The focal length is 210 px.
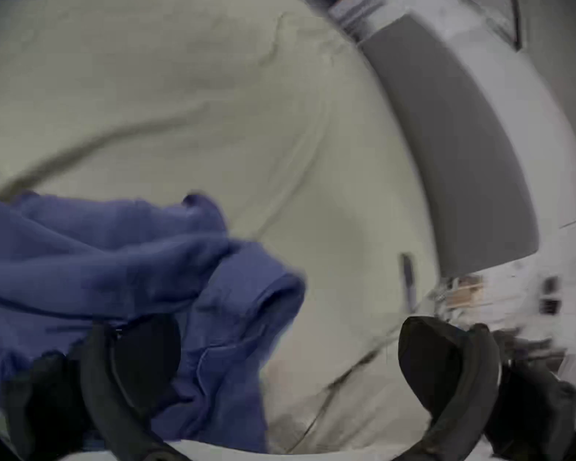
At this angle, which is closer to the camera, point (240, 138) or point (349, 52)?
point (240, 138)

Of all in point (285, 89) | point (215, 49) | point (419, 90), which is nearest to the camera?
point (215, 49)

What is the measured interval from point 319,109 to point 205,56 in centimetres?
24.5

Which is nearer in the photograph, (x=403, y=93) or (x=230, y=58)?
(x=230, y=58)

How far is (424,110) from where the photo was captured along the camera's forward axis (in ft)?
2.593

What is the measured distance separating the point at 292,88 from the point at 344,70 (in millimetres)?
481

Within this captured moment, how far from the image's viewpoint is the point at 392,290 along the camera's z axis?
42.1 cm

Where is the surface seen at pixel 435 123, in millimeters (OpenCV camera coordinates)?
(715, -512, 757)

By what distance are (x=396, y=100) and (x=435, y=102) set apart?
22.8 cm

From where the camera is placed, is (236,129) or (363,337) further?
(363,337)

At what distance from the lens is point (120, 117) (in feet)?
0.428

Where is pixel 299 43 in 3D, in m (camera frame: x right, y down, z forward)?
(0.026, -0.491, 0.402)

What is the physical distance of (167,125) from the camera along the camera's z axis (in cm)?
16.7

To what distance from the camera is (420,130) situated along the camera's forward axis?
32.26 inches

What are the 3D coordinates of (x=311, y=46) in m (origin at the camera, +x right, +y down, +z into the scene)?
(0.067, -0.544, 0.457)

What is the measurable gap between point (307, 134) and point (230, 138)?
148 millimetres

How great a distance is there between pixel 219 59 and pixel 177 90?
0.322 feet

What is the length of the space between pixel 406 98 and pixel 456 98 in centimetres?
28.5

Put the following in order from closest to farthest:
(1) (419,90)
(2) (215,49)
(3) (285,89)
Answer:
(2) (215,49) < (3) (285,89) < (1) (419,90)

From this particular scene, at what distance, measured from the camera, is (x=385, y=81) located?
3.101 ft

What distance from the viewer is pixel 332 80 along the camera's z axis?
0.480 metres

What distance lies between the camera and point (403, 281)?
470 millimetres

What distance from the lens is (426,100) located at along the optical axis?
779 millimetres
